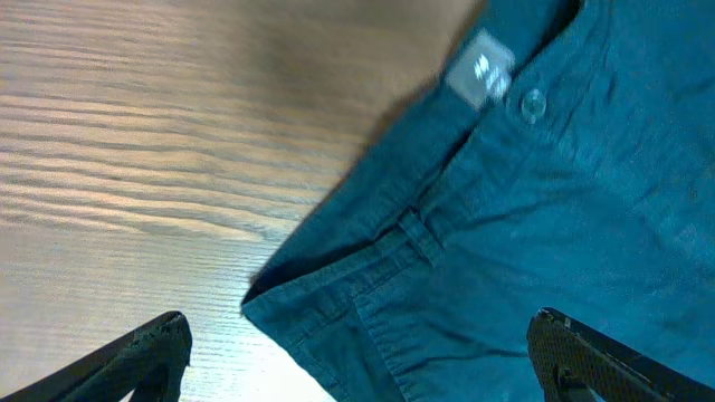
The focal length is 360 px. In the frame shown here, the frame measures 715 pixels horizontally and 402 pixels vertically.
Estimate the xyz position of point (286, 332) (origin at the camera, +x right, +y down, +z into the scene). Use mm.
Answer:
(-49, 87, 241)

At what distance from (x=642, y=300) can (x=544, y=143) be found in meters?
0.137

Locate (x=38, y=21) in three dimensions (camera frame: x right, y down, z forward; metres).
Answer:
(-0.195, -0.109, 0.218)

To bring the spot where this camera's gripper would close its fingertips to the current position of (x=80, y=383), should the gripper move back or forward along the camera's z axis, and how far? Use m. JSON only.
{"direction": "back", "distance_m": 0.037}

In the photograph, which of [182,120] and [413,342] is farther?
[413,342]

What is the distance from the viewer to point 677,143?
0.821ft

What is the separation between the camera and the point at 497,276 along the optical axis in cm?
24.9

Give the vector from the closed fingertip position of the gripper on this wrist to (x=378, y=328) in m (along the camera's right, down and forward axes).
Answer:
(0.013, 0.052, 0.151)

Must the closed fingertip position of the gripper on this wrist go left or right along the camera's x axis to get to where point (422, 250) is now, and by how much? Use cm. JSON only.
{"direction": "right", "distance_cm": 4.3}

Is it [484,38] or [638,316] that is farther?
[638,316]

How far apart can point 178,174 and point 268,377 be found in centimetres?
14.8

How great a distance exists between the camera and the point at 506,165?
0.796 ft

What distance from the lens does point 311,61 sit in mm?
230

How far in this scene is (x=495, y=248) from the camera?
9.72 inches

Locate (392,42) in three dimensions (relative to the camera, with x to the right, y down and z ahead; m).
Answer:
(0.021, -0.102, 0.232)

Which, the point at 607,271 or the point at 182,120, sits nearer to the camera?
the point at 182,120

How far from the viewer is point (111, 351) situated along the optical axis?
0.224 feet

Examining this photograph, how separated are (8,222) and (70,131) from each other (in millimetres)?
71

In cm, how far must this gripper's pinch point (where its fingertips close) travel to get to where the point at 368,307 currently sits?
15.4

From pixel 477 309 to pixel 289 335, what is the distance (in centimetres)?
12.9

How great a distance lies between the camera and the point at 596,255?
253 mm

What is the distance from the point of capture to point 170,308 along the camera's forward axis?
0.237 meters

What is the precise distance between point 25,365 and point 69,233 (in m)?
0.093

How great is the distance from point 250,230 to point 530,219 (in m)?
0.188

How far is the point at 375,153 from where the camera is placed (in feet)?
0.777
